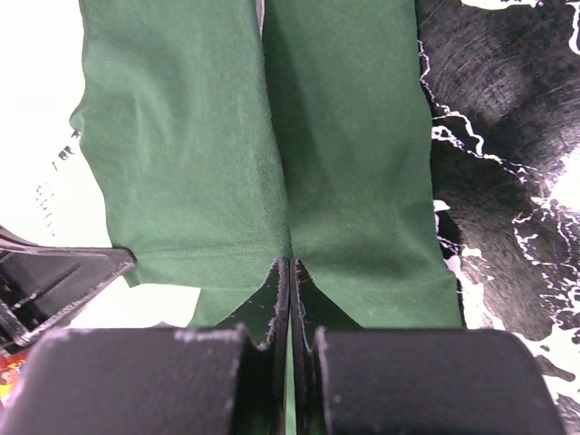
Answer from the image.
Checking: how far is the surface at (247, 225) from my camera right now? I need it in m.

0.206 m

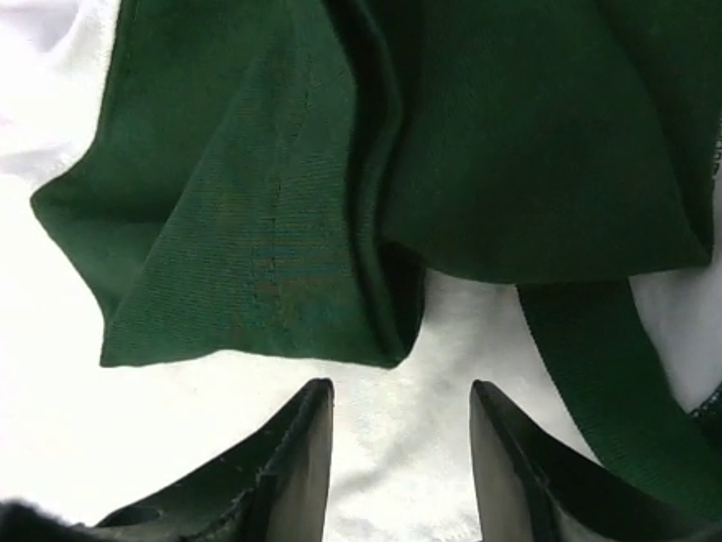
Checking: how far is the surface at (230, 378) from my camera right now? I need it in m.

0.217 m

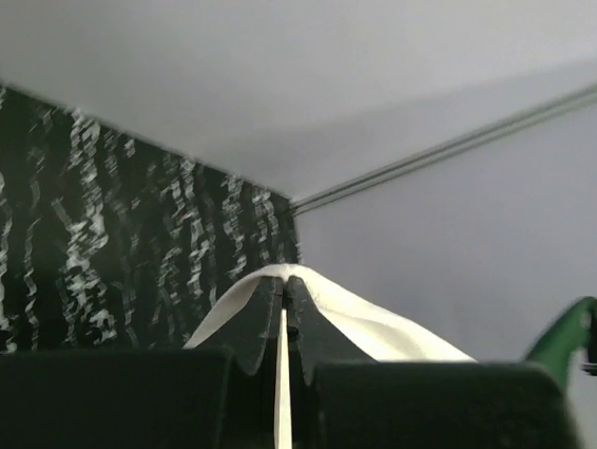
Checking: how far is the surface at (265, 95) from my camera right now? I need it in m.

0.675 m

